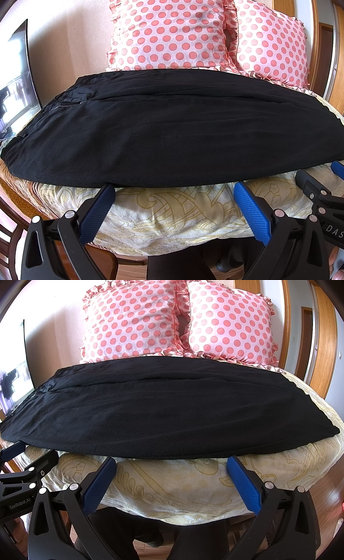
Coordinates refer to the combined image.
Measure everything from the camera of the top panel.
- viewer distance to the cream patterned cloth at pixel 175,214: 10.1 cm
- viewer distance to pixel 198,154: 14.3 cm
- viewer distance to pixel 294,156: 12.6 cm
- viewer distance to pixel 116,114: 20.1 cm
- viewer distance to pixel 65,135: 17.0 cm
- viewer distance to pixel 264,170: 11.8 cm
